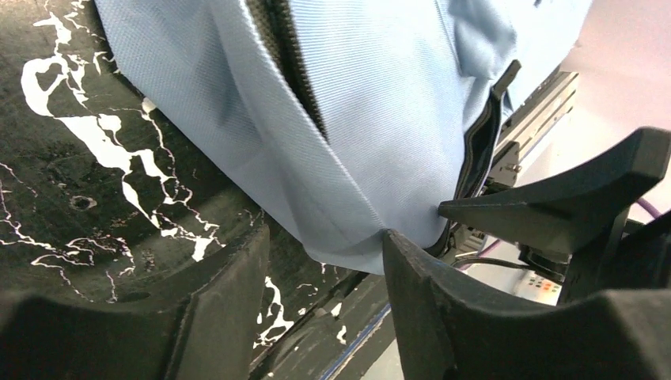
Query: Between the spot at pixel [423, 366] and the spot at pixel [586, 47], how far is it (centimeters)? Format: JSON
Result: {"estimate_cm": 58}
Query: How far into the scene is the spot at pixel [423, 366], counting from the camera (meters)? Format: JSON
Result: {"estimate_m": 0.09}
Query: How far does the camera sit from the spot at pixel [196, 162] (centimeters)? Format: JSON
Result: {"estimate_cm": 17}
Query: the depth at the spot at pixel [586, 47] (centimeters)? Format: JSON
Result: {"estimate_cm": 48}
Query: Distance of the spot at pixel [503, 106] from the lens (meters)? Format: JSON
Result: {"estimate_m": 0.31}
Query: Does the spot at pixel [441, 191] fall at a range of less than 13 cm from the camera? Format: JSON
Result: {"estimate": false}
